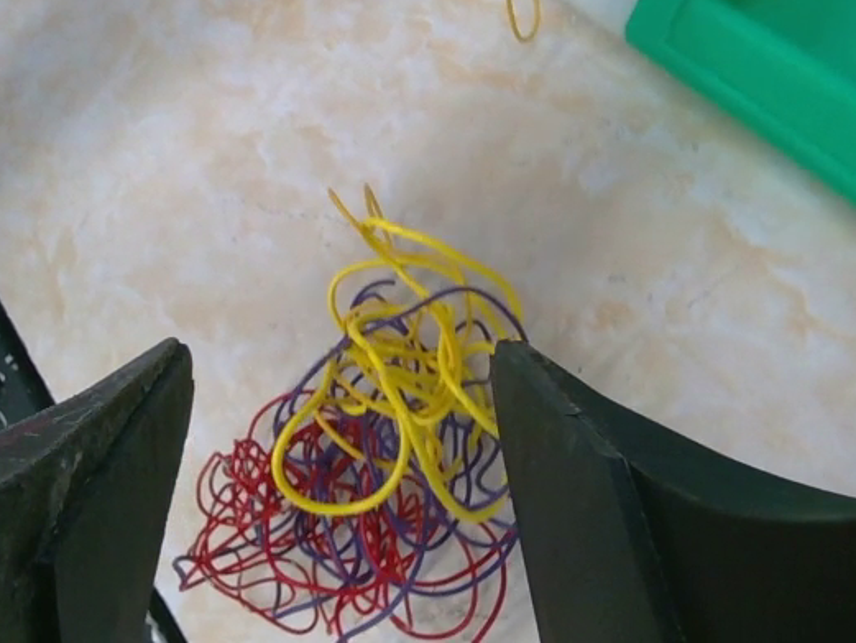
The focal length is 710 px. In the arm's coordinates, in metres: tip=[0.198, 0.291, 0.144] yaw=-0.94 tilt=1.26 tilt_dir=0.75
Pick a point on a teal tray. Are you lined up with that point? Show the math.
Teal tray: pixel (848, 9)
Going straight down, the gripper lands at: (475, 429)
Error right in the picture ≈ 0.150 m
Error up in the picture ≈ 0.143 m
Picture right, in the arm's axes = (cos(yaw), sin(yaw)) = (cos(-0.94), sin(-0.94)) = (0.590, -0.808)
Picture up, in the arm's axes = (-sin(yaw), cos(yaw)) = (0.808, 0.590)
Move = error right × picture right + error up × picture up = 0.150 × (0.590, -0.808) + 0.143 × (0.808, 0.590) = (0.204, -0.037) m
Target = tip + move = (0.198, 0.291) + (0.204, -0.037) = (0.402, 0.254) m
Length of the move = √(0.204² + (-0.037)²) = 0.207 m
Lined up (within 0.02 m)? 0.207 ≥ 0.02, so no
